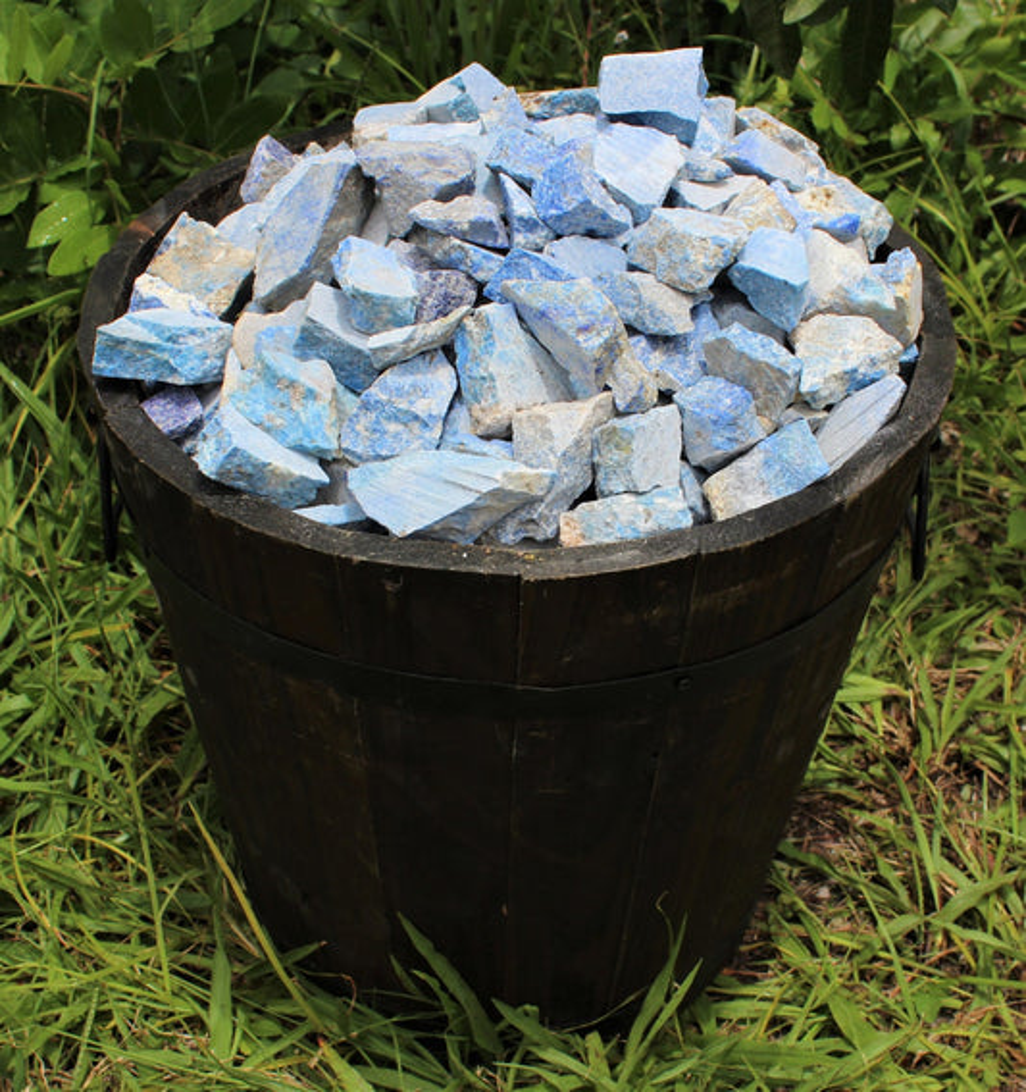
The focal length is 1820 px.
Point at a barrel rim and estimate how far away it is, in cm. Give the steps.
Pixel: (486, 555)
Edges: (93, 386), (886, 470)
Size in the image = sqrt((886 - 93)**2 + (470 - 386)**2) = 797 px
Real size ~ 35.1 cm
Distance = focal length * real size / size in the image = 1820 * 35.1 / 797 = 80.2 cm
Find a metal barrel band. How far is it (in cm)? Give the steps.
Pixel: (497, 692)
Edges: (179, 628), (867, 599)
Size in the image = sqrt((867 - 179)**2 + (628 - 599)**2) = 689 px
Real size ~ 30.8 cm
Distance = focal length * real size / size in the image = 1820 * 30.8 / 689 = 81.4 cm
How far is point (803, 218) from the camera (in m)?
0.930
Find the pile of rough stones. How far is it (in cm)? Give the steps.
Pixel: (532, 314)
Edges: (99, 343), (919, 286)
Size in the image = sqrt((919 - 99)**2 + (343 - 286)**2) = 822 px
Real size ~ 39.1 cm
Distance = focal length * real size / size in the image = 1820 * 39.1 / 822 = 86.6 cm
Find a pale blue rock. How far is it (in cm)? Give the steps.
Pixel: (445, 492)
Edges: (353, 494), (549, 486)
Size in the image = sqrt((549 - 353)**2 + (494 - 486)**2) = 196 px
Real size ~ 8.6 cm
Distance = focal length * real size / size in the image = 1820 * 8.6 / 196 = 79.9 cm
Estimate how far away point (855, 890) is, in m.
1.129
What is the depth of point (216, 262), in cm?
91.3
